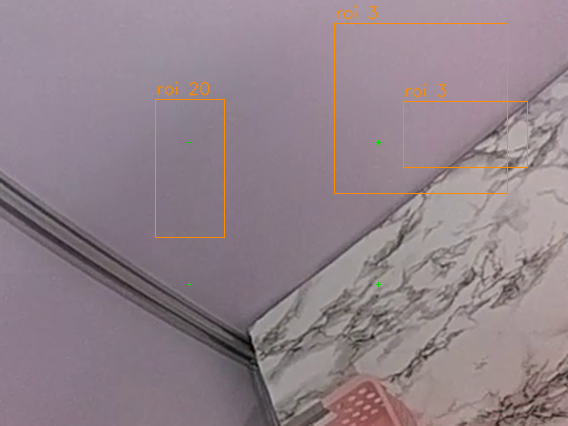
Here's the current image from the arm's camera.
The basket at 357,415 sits 53 centimetres from the camera.
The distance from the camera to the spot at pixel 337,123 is 62 centimetres.
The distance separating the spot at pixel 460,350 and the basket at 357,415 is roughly 13 centimetres.
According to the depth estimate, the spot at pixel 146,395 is 55 centimetres from the camera.
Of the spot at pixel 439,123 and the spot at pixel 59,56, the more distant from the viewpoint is the spot at pixel 439,123.
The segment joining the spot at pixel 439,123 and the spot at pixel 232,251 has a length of 32 centimetres.
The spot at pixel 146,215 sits 62 centimetres from the camera.
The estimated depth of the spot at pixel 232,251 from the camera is 69 centimetres.
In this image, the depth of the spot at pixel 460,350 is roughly 55 centimetres.
